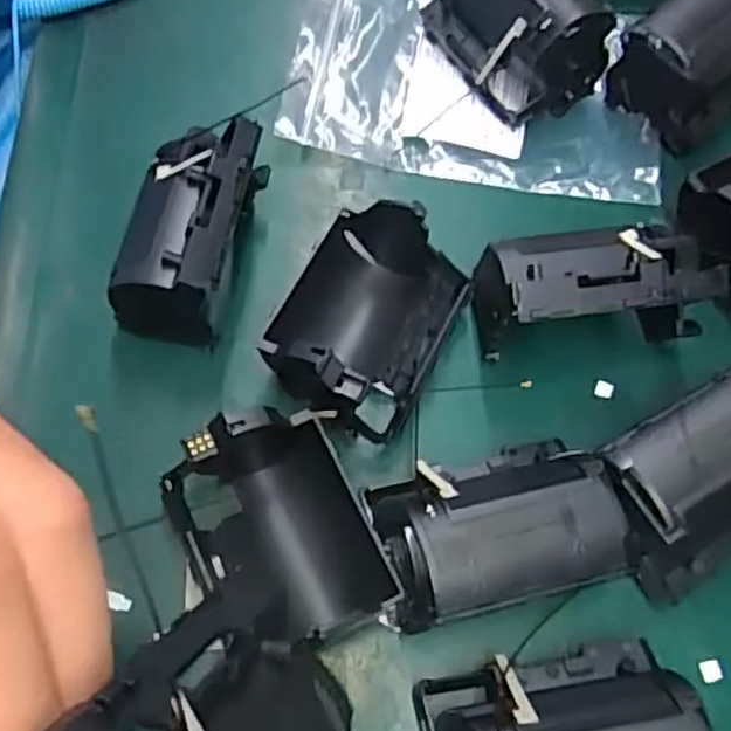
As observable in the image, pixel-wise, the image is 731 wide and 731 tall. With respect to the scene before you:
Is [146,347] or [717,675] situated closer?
[717,675]

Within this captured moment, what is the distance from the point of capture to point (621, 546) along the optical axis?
8.79 inches

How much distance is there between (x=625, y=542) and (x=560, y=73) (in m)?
0.193

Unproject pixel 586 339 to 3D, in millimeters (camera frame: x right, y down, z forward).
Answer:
(79, -9, 287)

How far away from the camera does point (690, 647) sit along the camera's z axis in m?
0.248

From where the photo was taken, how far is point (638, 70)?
32.0cm

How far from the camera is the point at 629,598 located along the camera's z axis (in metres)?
0.252

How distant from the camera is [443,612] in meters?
0.212

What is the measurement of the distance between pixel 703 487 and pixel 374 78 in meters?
0.213

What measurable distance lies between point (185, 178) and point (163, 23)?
13.4cm

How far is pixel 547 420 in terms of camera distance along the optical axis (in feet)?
0.924

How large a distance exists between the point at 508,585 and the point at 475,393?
0.276 feet

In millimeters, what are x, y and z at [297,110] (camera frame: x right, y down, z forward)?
(-28, -105, 324)

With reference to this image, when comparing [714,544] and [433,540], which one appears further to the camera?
[714,544]

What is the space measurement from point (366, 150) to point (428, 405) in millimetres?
114

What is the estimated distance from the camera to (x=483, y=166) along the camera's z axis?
321 mm

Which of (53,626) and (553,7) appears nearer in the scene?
(53,626)

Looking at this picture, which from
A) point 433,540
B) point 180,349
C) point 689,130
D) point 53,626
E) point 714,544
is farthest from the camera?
point 689,130

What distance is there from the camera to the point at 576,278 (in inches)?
9.78

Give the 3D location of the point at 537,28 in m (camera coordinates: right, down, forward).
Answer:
(0.066, -0.129, 0.308)

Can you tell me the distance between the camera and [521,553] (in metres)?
0.217

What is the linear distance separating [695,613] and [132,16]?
0.335 metres

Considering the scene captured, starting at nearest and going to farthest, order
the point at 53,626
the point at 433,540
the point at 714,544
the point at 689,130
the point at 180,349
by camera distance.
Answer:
the point at 53,626 < the point at 433,540 < the point at 714,544 < the point at 180,349 < the point at 689,130
